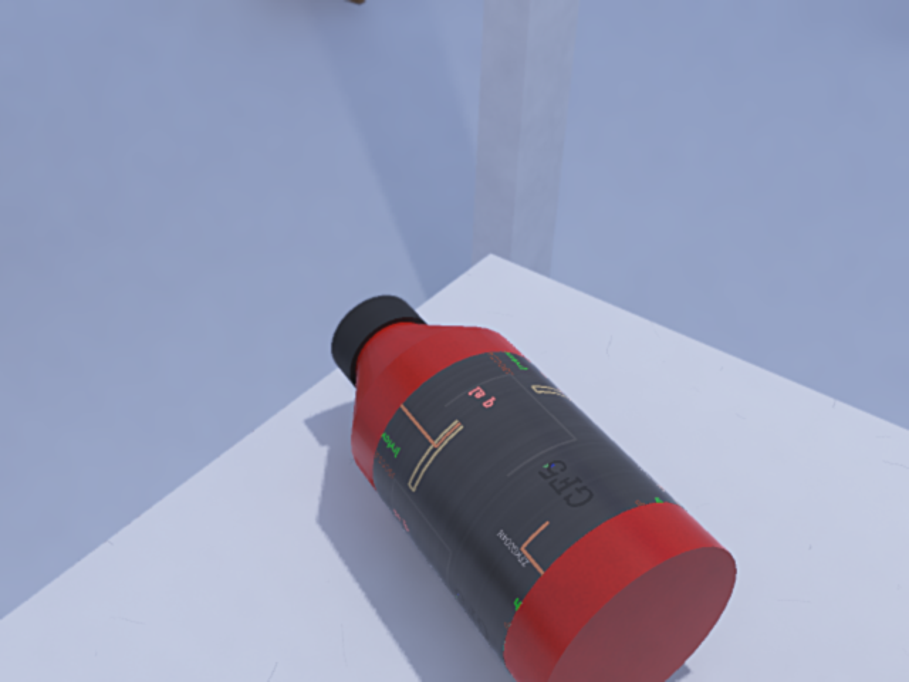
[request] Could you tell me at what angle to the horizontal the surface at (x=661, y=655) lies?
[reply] Approx. 90°
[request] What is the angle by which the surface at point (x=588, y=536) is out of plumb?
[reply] Approx. 72°
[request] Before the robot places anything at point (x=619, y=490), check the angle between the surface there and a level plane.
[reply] Approx. 11°
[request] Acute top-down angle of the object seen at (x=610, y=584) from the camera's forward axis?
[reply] Approx. 33°
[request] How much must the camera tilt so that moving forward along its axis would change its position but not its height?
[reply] Approx. 38°
